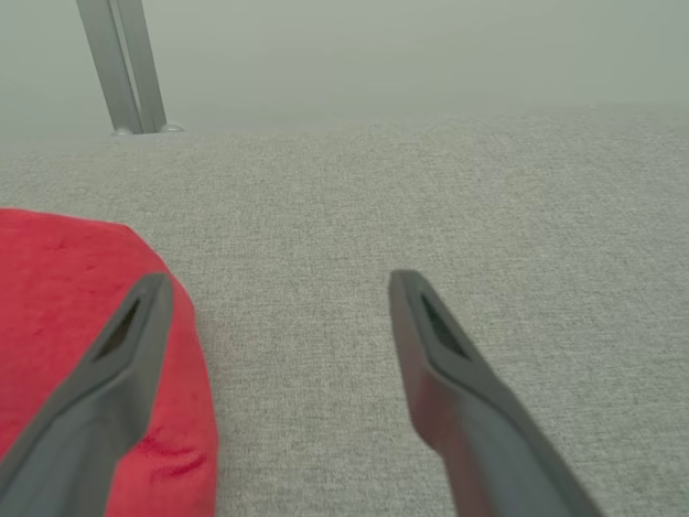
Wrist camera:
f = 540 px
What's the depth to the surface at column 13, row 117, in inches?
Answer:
Depth: 27 inches.
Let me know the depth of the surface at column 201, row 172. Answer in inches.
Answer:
14 inches.
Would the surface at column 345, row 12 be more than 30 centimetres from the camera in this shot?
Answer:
yes
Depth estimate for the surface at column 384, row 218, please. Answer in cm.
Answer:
I'd estimate 32 centimetres.
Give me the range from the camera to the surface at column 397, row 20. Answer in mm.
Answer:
668 millimetres from the camera.
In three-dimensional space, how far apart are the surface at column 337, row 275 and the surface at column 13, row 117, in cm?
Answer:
They're about 64 centimetres apart.
